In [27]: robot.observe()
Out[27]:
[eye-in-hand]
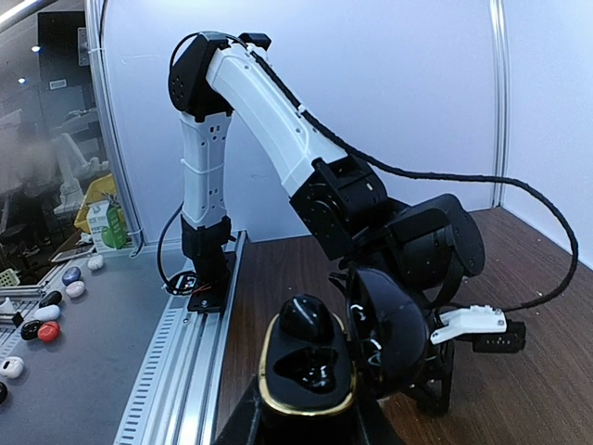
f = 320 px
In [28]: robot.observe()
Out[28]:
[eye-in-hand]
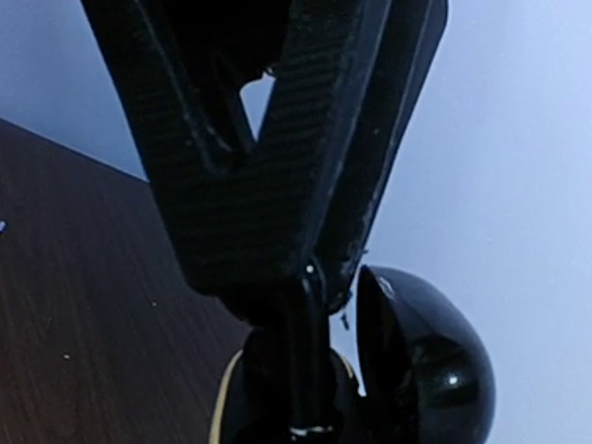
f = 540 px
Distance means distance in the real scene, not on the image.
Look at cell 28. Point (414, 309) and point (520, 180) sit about 25 inches from each other.
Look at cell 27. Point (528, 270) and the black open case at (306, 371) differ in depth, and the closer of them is the black open case at (306, 371).
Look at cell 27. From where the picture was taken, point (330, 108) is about 27 inches away.
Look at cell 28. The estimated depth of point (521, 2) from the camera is 28 inches.
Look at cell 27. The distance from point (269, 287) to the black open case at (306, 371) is 20 inches.
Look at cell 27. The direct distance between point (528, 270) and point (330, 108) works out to 21 inches.
